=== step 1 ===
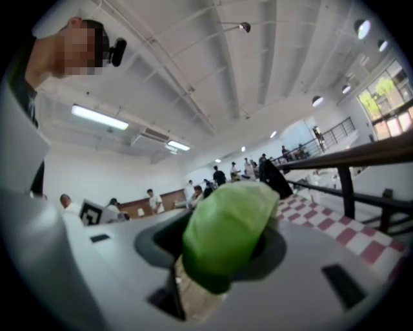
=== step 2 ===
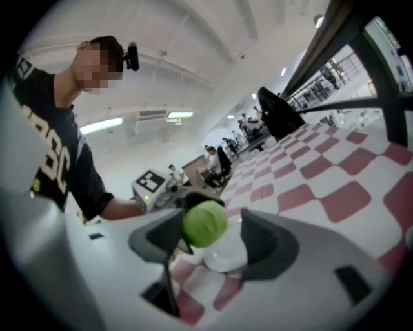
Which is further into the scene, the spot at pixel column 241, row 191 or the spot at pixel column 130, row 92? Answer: The spot at pixel column 130, row 92
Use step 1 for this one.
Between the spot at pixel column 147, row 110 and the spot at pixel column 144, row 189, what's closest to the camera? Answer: The spot at pixel column 147, row 110
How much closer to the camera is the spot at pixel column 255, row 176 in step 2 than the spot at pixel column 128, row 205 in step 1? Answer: 2.08m
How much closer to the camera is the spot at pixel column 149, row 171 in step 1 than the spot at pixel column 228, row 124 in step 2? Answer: 1.27m
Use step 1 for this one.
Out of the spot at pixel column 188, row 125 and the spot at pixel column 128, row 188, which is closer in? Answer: The spot at pixel column 128, row 188
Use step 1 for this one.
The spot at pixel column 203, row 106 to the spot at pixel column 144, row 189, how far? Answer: Around 3.77m
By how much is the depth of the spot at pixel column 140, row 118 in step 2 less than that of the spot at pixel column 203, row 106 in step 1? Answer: 0.93m
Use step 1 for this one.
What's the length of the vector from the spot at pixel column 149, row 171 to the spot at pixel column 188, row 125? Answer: Around 2.54m
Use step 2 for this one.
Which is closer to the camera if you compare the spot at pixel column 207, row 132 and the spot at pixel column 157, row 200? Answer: The spot at pixel column 157, row 200
